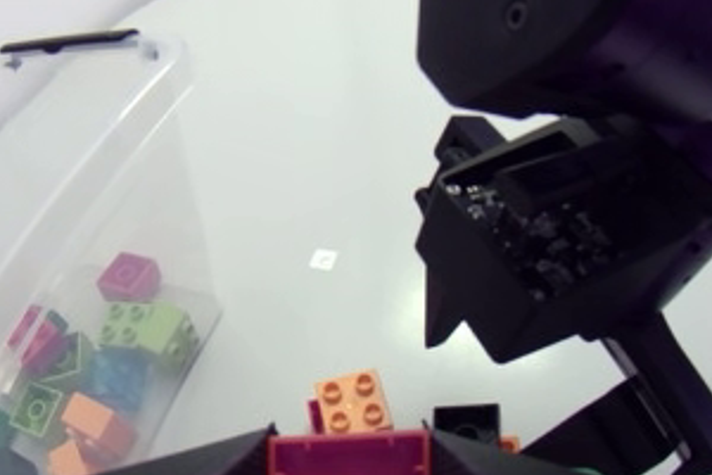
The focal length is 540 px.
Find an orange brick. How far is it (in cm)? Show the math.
Location: (352, 400)
Endpoints: (322, 411), (382, 398)
Size in the image = √((382 - 322)² + (411 - 398)²) = 61 px
Actual size ≈ 2.9 cm
Distance from the camera = focal length · actual size / size in the image = 540 · 2.9 / 61 = 25.7 cm
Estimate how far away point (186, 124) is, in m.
0.47
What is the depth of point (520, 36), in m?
0.07
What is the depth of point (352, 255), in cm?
35.9
